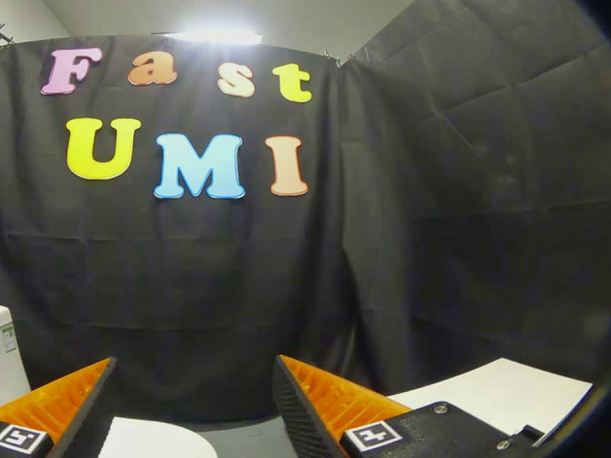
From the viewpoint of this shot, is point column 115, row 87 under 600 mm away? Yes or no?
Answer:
no
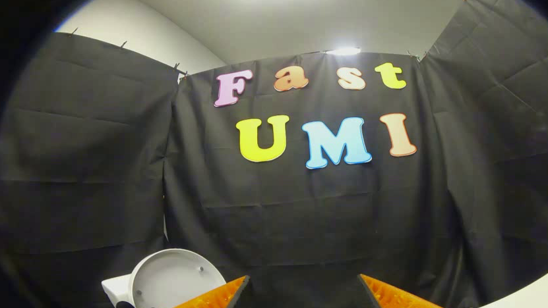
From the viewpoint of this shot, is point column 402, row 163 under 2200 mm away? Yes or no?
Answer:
yes
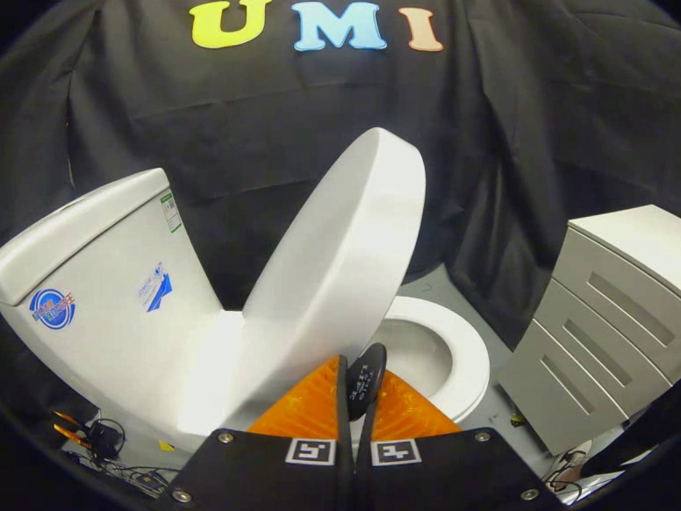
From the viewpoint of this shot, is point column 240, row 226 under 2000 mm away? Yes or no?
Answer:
yes
